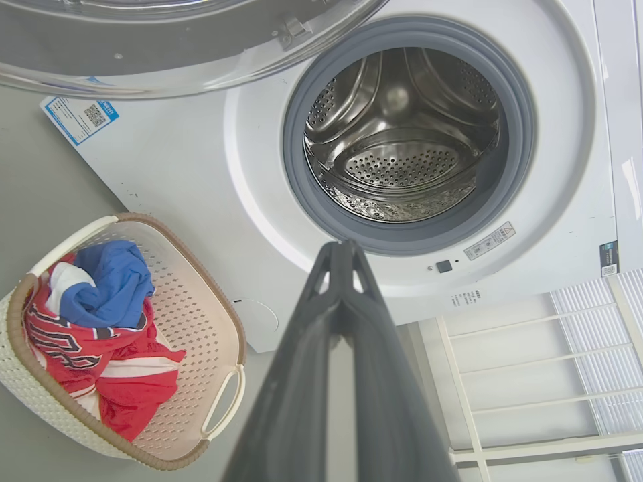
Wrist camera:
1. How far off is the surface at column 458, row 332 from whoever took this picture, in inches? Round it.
Approximately 76 in.
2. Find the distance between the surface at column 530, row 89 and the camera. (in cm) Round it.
Approximately 38 cm.
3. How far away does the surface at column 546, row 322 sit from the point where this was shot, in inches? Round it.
Approximately 65 in.
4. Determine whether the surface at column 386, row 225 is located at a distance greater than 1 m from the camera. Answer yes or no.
No.
